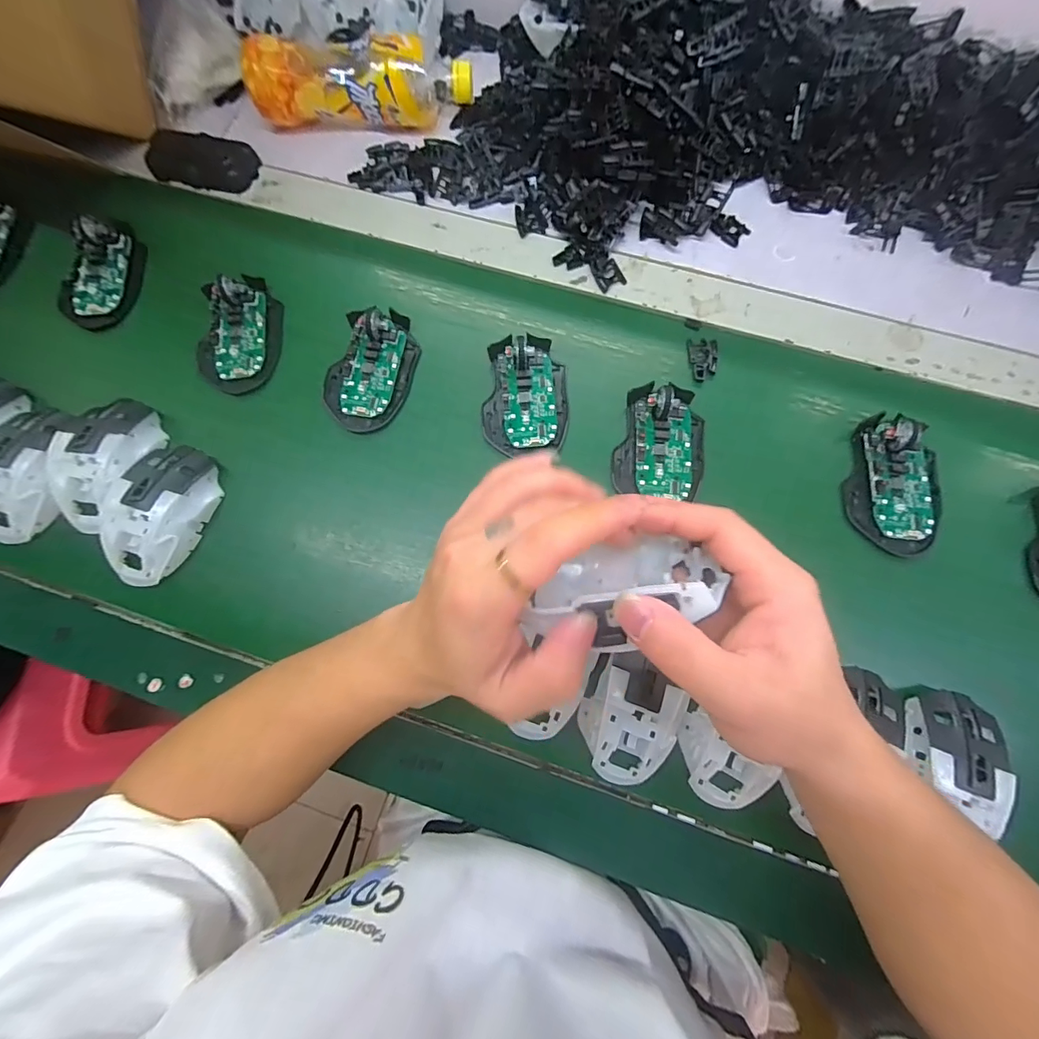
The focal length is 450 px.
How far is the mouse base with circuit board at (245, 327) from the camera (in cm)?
41.8
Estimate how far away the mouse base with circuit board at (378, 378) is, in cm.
40.5
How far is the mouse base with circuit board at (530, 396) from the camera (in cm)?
39.7
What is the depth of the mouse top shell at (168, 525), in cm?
37.5
